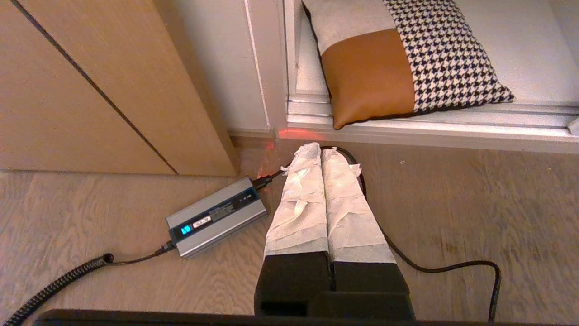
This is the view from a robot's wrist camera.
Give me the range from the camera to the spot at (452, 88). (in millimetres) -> about 693 millimeters
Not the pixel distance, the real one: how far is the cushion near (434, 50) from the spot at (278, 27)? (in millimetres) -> about 419 millimeters
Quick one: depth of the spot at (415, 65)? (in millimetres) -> about 691 millimeters
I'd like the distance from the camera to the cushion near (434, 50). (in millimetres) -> about 705 millimeters
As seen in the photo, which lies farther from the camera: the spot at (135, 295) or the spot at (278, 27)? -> the spot at (135, 295)
